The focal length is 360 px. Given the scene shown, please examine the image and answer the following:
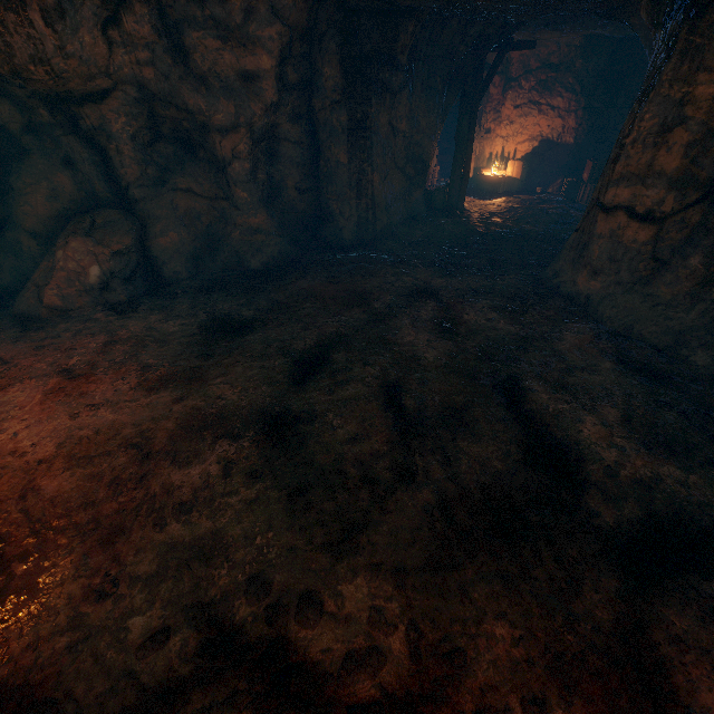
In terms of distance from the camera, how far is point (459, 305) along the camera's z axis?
21.2ft

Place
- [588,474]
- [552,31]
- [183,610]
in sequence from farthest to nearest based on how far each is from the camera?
1. [552,31]
2. [588,474]
3. [183,610]

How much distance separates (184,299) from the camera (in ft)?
22.2

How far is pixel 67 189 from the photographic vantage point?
280 inches

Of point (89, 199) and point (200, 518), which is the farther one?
point (89, 199)

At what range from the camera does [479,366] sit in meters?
5.01

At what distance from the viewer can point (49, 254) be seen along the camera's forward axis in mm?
6496

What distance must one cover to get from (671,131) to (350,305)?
16.3ft

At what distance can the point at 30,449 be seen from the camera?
12.7 ft

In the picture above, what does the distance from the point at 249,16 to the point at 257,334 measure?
5.44 metres

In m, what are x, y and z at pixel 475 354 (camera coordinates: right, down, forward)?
(1.76, -0.04, 5.29)

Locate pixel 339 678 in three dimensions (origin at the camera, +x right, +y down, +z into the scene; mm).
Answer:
(-111, 2065, 2291)

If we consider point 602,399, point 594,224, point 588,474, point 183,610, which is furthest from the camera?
point 594,224

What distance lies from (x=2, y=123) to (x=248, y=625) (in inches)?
372

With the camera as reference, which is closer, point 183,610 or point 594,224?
point 183,610

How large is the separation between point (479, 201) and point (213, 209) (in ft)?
32.1

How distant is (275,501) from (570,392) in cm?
376

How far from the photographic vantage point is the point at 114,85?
5949mm

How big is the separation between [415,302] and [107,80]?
626 centimetres

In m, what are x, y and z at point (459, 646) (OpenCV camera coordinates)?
(0.71, 2.00, 2.47)

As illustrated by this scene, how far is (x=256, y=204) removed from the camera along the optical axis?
793 cm

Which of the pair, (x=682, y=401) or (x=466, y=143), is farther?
(x=466, y=143)

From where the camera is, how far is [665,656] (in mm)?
2395
